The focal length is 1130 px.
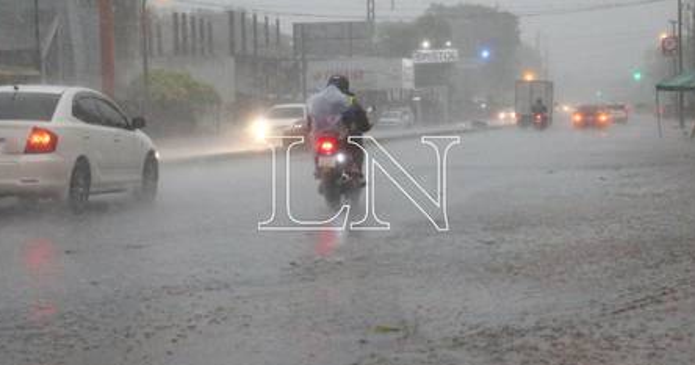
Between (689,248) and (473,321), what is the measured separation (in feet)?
12.7

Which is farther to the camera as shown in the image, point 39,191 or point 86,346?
point 39,191

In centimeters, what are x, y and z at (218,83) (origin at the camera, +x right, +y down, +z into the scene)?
(-744, -568, 6533)

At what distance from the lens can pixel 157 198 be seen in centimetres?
1585

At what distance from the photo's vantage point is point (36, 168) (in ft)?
41.3

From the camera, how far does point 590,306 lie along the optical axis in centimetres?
736

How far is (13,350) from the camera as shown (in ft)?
20.4

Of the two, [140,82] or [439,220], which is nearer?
[439,220]

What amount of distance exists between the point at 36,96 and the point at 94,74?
45.7m

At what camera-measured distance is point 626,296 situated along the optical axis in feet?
25.1

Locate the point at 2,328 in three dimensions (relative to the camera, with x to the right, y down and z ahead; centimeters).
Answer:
(-206, 87, 678)

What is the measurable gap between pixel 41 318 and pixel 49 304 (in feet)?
1.53

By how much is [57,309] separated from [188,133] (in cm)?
4593

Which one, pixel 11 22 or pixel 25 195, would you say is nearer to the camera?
pixel 25 195

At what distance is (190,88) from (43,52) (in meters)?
8.99

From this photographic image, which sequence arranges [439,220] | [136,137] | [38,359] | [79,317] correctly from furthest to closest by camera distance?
[136,137] → [439,220] → [79,317] → [38,359]

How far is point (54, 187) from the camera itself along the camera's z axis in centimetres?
1275

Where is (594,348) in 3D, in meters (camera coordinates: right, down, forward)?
(1.34, 0.90, 6.15)

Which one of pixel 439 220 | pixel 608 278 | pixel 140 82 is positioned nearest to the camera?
pixel 608 278

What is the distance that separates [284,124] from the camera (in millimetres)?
37650

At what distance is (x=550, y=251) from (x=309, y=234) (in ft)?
8.24

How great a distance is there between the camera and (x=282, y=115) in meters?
38.9

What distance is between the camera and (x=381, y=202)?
48.2 ft
